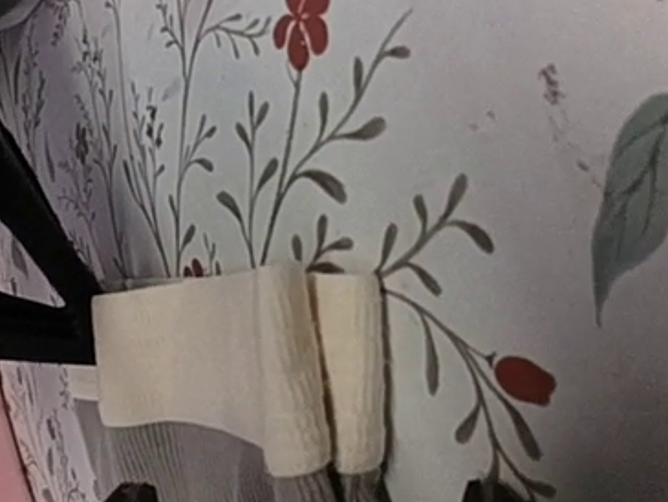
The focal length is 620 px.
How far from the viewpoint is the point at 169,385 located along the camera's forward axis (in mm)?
148

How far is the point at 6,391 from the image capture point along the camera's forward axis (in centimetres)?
35.6

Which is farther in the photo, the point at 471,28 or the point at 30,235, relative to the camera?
the point at 30,235

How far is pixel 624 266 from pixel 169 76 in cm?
12.4

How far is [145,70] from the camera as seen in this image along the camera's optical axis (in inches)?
6.57

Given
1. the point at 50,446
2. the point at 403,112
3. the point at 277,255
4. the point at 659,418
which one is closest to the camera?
the point at 659,418

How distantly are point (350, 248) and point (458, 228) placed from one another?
25 millimetres

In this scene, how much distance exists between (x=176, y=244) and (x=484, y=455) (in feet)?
0.33

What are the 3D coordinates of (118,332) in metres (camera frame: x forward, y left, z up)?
(0.151, 0.054, -0.021)

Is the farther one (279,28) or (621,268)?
(279,28)

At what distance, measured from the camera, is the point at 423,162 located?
10.1 centimetres

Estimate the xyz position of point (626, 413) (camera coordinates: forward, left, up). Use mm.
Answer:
(80, -41, -23)

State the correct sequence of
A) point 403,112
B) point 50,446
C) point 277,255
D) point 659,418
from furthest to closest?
point 50,446 → point 277,255 → point 403,112 → point 659,418

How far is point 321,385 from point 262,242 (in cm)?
3.7

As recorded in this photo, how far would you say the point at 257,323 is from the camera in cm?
11.6

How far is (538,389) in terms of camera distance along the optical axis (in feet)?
0.29

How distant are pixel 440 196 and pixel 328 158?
0.03 m

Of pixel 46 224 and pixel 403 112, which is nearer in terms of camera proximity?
pixel 403 112

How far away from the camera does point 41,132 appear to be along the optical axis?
0.789 feet

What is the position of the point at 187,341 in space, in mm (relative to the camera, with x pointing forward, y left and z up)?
(141, 34, -21)

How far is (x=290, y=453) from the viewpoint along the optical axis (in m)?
0.11

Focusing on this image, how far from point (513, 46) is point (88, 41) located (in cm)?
16.2

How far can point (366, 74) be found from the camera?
0.11 m
